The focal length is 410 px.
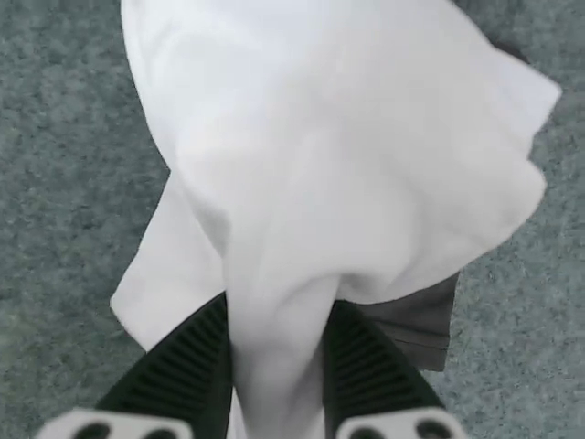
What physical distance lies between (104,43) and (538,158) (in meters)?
0.240

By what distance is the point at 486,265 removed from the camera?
25.2 cm

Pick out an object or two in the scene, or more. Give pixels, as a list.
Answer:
- white shirt (338, 155)

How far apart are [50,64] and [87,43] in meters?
0.019

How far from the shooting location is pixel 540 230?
25.4 cm

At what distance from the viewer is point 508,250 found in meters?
0.252

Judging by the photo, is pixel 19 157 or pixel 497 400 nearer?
pixel 19 157

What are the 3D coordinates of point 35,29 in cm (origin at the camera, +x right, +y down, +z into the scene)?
(-12.0, -8.6, 18.5)

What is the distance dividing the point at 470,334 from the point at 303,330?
18.5 cm

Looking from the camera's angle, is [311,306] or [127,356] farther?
[127,356]

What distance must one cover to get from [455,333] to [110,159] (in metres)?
0.222

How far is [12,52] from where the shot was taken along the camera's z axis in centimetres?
18.5

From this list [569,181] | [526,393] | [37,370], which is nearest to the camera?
[37,370]

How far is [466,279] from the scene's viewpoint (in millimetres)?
252

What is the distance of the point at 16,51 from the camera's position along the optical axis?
0.186m

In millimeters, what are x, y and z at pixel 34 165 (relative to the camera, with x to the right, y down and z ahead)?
(-127, -26, 197)

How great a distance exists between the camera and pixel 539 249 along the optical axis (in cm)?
25.6

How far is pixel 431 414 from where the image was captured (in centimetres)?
7.4
